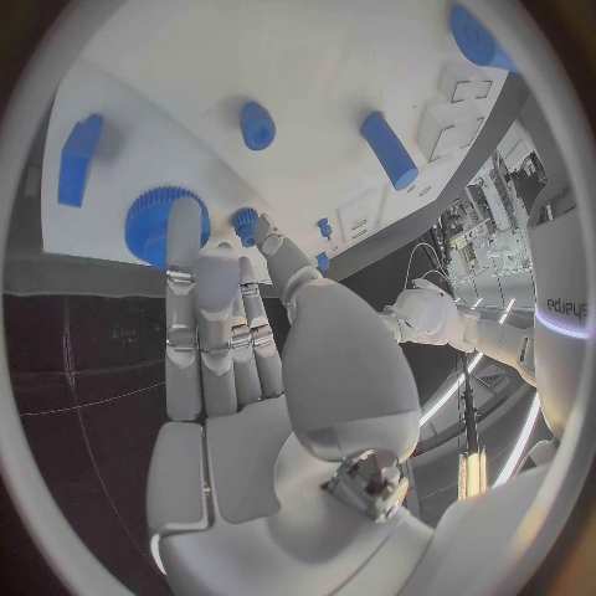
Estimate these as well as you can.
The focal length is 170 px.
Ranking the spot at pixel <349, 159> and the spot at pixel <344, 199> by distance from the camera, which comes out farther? the spot at pixel <344, 199>
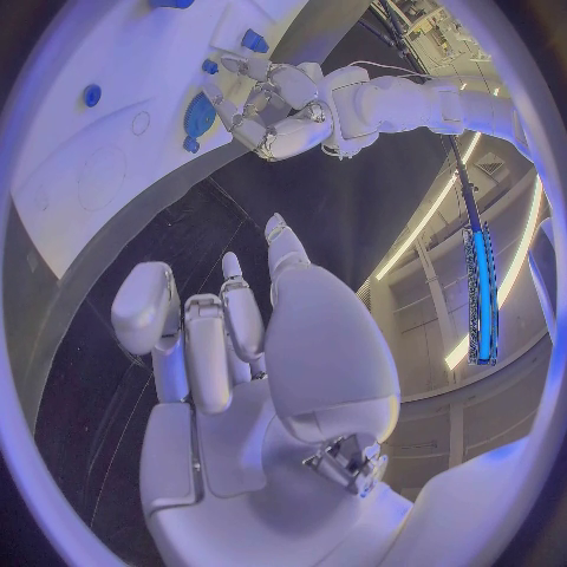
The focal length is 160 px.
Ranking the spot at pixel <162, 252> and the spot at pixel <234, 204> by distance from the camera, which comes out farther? the spot at pixel <234, 204>
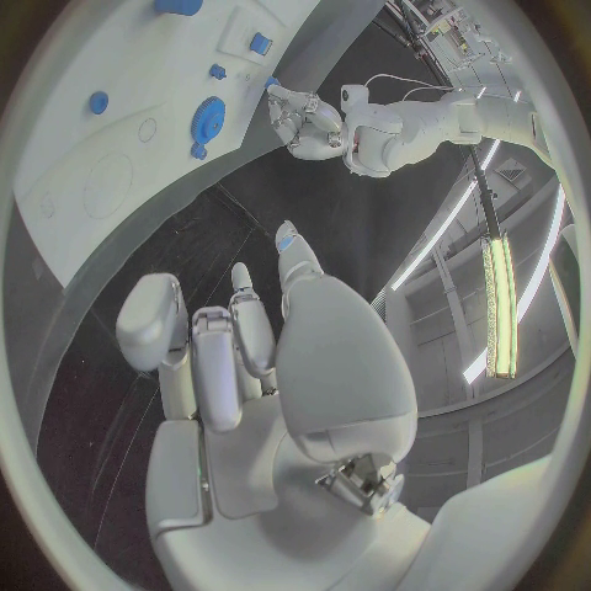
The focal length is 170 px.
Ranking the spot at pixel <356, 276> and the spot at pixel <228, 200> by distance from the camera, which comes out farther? the spot at pixel <356, 276>
